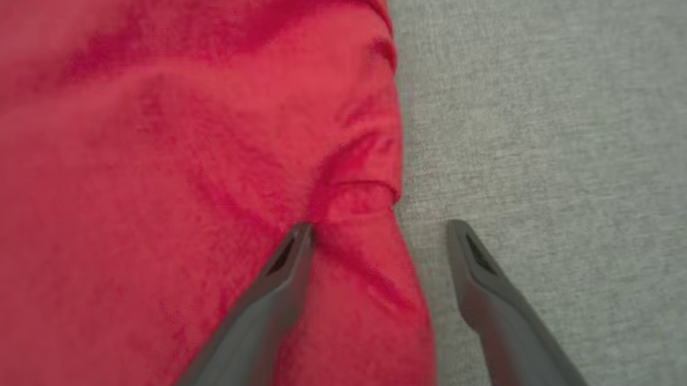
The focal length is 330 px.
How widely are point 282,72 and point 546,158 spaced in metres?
0.090

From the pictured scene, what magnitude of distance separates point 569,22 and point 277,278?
0.136 meters

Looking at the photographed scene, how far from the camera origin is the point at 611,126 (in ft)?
0.342

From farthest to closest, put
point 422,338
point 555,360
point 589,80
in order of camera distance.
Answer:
point 589,80
point 422,338
point 555,360

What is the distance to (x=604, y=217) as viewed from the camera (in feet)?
0.317

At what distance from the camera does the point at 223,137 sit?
0.353ft

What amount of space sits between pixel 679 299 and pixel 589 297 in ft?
0.089

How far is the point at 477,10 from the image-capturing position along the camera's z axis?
0.408 ft

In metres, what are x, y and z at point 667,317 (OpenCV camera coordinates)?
(0.095, 0.036, 0.087)

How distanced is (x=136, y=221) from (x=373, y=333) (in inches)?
3.11

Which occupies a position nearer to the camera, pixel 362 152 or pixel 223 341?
pixel 223 341

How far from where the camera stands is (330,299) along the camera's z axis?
0.316ft

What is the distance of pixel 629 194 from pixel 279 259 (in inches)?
4.29

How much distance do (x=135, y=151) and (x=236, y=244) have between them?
0.146 feet

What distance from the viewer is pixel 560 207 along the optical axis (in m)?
0.099

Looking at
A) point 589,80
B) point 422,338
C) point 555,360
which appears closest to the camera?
point 555,360

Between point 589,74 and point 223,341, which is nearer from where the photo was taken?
point 223,341

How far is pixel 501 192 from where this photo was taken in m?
0.103

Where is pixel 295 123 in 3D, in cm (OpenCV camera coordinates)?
(-1.4, -2.1, 10.3)

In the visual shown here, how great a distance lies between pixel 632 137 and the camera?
4.03 inches

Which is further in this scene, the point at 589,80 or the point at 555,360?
the point at 589,80

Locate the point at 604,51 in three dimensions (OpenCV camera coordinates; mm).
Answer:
(94, -51, 113)

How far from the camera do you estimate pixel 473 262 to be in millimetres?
84
